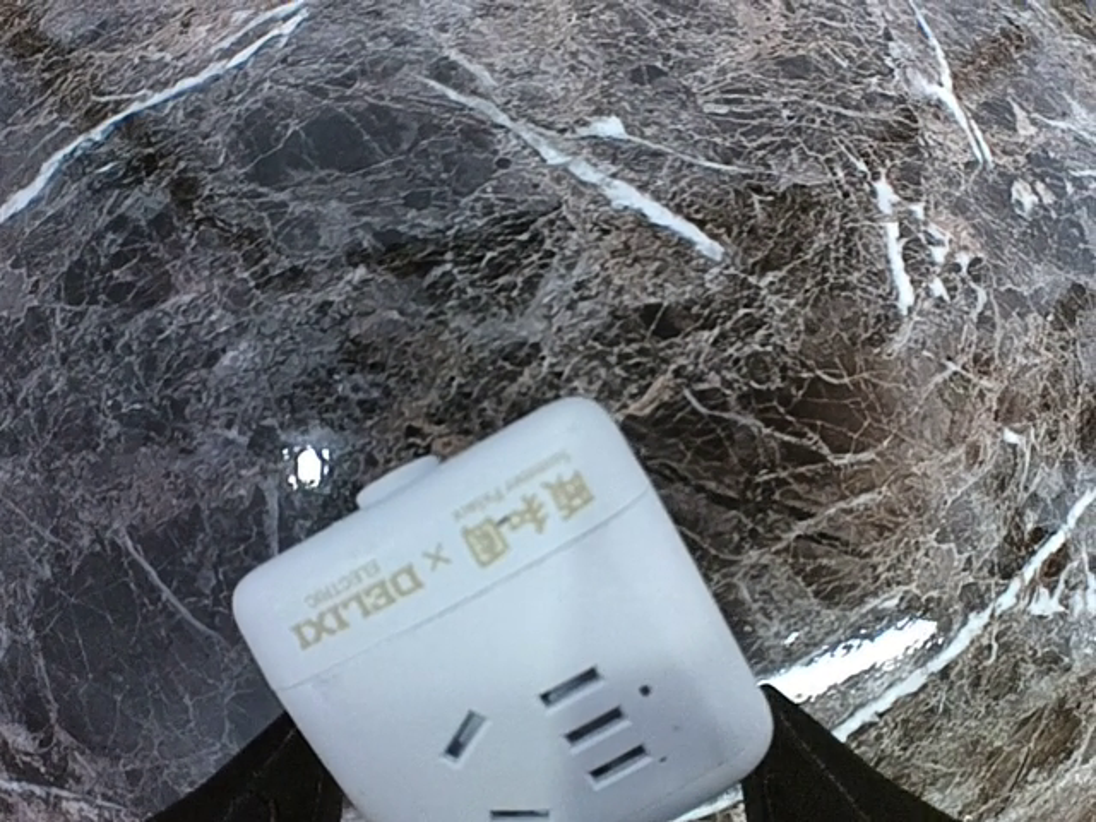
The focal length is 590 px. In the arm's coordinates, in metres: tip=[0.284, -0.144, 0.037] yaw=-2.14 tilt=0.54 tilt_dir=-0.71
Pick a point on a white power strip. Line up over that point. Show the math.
White power strip: at (500, 643)
Going straight down, the gripper lands at: (548, 724)
Error right in the image ~ -0.008 m
Error up in the image ~ 0.023 m
Image right, in the arm's axes = (cos(yaw), sin(yaw)) = (cos(-2.14), sin(-2.14)) = (-0.539, -0.842)
Image up, in the arm's axes = (-sin(yaw), cos(yaw)) = (0.842, -0.539)
Move = error right * image right + error up * image up = -0.008 * (-0.539, -0.842) + 0.023 * (0.842, -0.539) = (0.024, -0.006) m
Target = tip + move = (0.284, -0.144) + (0.024, -0.006) = (0.308, -0.150) m
Length of the move = sqrt(0.024**2 + (-0.006)**2) = 0.025 m
Lined up before moving (within 0.02 m)? 0.025 >= 0.02, so no
